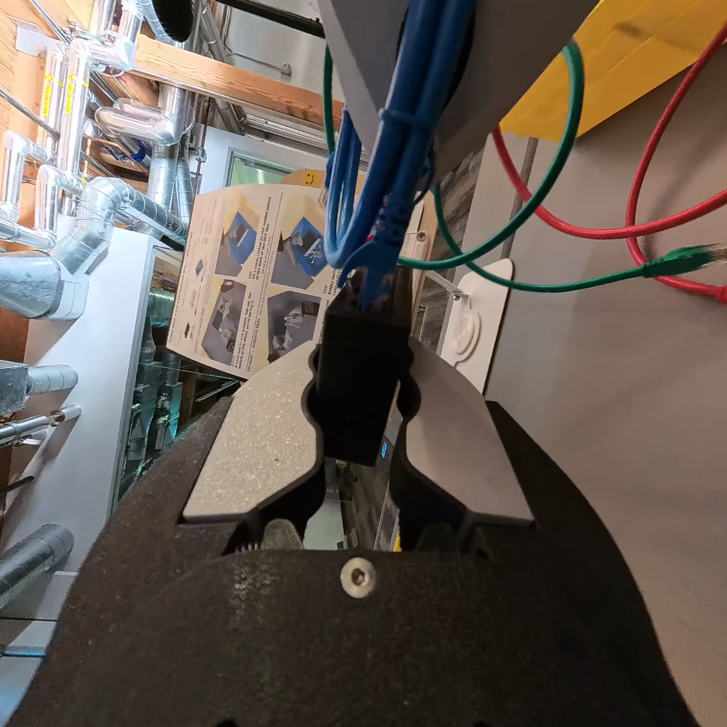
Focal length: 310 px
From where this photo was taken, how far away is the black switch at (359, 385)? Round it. That's 4 in.
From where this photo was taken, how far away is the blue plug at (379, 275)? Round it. That's 3 in.
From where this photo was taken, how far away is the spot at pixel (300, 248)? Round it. That's 17 in.
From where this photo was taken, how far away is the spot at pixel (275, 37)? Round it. That's 163 in.
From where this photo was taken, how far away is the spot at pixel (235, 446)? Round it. That's 3 in.
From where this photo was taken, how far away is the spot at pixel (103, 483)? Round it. That's 102 in.
